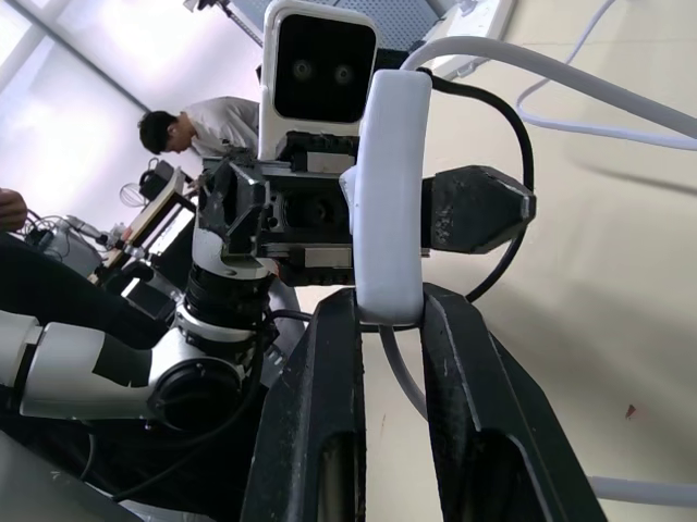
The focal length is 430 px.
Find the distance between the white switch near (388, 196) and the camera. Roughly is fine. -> ~3 inches.
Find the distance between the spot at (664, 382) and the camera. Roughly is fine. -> ~8 inches.
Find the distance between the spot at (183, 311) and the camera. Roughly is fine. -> ~13 inches.
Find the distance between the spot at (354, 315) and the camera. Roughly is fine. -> ~3 inches.
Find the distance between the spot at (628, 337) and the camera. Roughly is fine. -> ~9 inches.
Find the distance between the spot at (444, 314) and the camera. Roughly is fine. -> ~3 inches.
